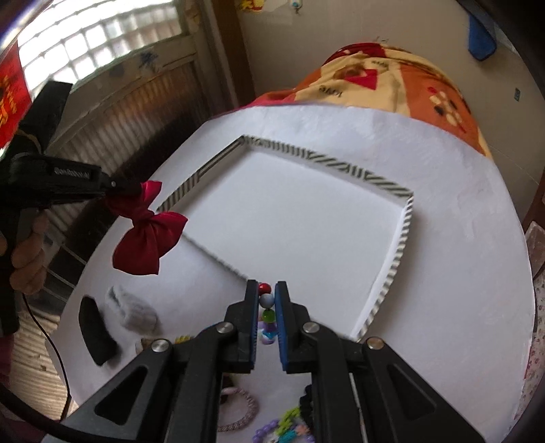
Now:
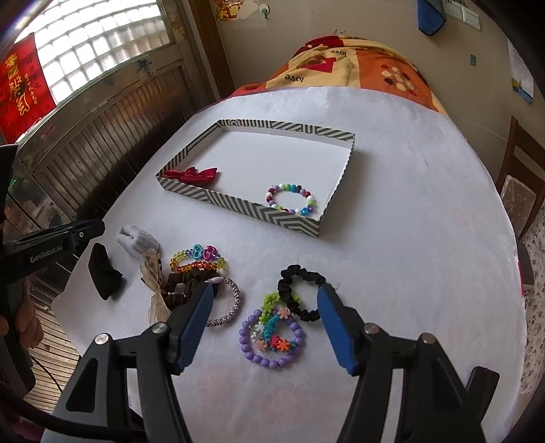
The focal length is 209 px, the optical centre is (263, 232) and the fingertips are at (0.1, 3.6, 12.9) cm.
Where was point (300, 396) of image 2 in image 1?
out of view
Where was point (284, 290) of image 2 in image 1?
[309, 413]
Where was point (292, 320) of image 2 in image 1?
[309, 434]
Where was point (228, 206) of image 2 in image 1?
[245, 279]
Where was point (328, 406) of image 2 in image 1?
out of view
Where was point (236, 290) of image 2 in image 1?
[251, 402]
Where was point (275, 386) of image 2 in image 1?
out of view
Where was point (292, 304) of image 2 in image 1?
[311, 422]
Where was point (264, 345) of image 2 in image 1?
out of view
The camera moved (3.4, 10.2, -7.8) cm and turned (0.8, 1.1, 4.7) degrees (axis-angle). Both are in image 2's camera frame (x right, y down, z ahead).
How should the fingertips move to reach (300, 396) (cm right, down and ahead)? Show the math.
Match in image 1: out of view, so can't triangulate
Estimated depth ~ 16.1 cm
Right of the camera ~ 3.8 cm
Down from the camera ~ 16.6 cm
Offset = (right, down, depth) - fingertips = (3.8, 16.6, 16.1) - (0.1, 3.6, 12.9) = (3.7, 13.0, 3.2) cm
If I closed now, would that point be between the fingertips? no
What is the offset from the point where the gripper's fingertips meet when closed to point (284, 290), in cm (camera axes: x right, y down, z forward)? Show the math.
Match in image 1: (309, 413)
Lens distortion: too large to triangulate
Estimated depth ~ 21.5 cm
Right of the camera ~ 2.3 cm
Down from the camera ~ 6.1 cm
Offset = (right, down, depth) - fingertips = (2.3, 6.1, 21.5) - (0.1, 3.6, 12.9) = (2.2, 2.5, 8.6) cm
If I closed now, would that point be between the fingertips? no
